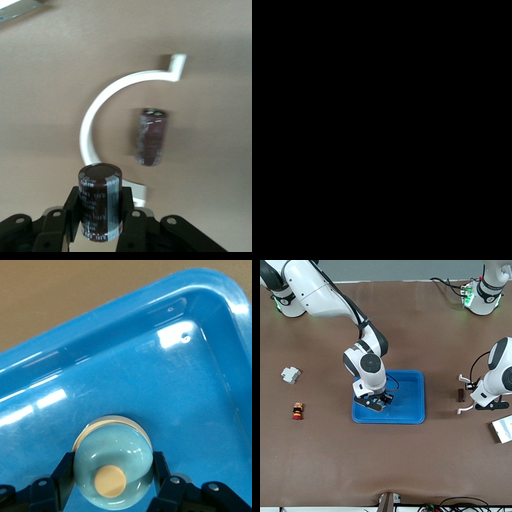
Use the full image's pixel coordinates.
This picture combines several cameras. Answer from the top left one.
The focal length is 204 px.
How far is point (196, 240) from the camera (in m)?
0.094
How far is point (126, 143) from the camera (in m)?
0.256
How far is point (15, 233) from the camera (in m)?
0.101
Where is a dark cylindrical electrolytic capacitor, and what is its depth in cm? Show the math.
Pixel: (99, 201)
Opposite edges: (100, 163), (100, 241)
Size in pixels = 241 - 163 = 78 px
Actual size ~ 5.1 cm
Distance = focal length * actual size / size in pixels = 204 * 5.1 / 78 = 13.3 cm
